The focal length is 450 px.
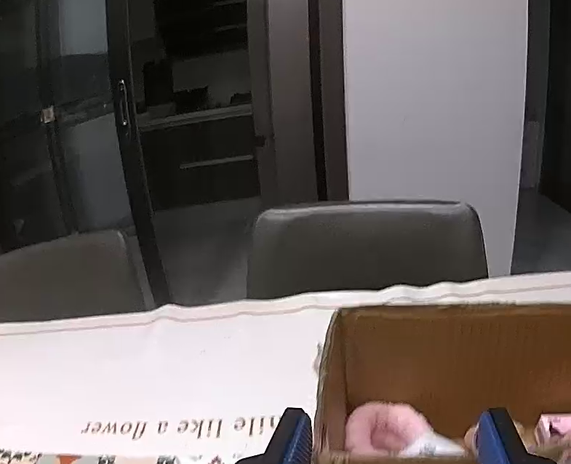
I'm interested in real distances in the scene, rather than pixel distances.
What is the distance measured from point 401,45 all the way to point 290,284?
92.0cm

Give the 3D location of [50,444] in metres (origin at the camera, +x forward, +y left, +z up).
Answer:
(0.429, 0.290, -0.223)

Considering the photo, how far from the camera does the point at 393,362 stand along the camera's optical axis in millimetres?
335

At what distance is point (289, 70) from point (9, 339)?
3.841 ft

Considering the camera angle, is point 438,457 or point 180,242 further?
point 180,242

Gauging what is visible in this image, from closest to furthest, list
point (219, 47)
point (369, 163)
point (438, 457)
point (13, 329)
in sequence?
point (438, 457) < point (13, 329) < point (369, 163) < point (219, 47)

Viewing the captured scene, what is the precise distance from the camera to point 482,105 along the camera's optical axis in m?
1.293

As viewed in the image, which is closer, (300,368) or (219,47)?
(300,368)

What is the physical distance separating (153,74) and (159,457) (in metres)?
3.599

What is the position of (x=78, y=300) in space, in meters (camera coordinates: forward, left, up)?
(0.719, 0.368, -0.102)

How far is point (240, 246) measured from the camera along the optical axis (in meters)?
2.700

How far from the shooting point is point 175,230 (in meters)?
3.129

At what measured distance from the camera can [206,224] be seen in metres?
3.137

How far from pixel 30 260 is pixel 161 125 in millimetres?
2745

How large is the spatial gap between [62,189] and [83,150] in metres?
0.172

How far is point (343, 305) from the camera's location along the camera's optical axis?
2.033 feet

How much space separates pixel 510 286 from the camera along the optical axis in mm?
606

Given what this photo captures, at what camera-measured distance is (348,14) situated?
1.232 metres

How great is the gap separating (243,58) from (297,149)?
2145mm

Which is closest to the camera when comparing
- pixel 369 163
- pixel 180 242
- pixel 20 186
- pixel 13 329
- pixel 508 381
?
pixel 508 381

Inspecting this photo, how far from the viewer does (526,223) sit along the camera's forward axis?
8.688ft

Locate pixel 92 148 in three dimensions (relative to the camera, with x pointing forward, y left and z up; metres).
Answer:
(1.565, 0.740, 0.332)

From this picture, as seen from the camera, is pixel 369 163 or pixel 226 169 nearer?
pixel 369 163
